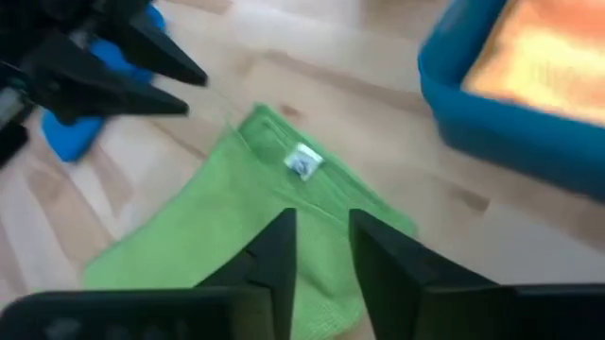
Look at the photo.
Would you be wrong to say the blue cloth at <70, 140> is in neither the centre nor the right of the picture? No.
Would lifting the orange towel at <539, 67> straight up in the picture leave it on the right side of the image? Yes.
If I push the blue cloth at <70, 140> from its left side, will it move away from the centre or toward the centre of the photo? Toward the centre.
